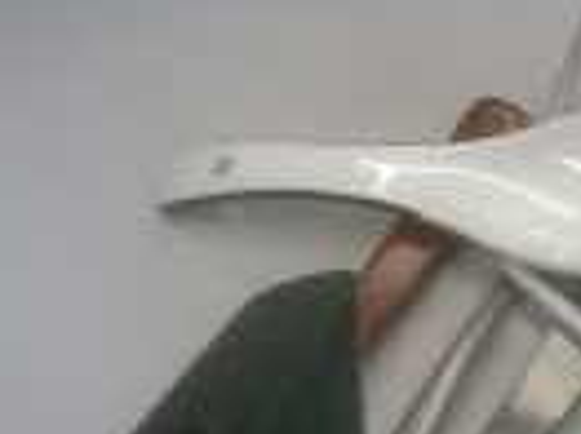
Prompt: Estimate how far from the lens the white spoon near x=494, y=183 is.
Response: 20 centimetres

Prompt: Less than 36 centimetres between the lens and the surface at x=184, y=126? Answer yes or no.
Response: yes

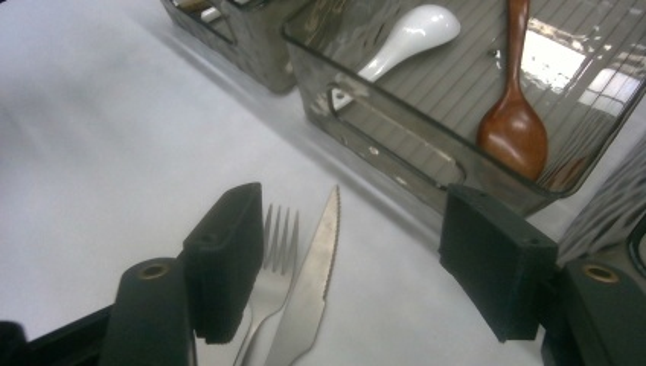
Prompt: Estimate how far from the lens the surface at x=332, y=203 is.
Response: 21 centimetres

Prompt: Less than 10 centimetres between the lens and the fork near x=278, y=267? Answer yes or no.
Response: no

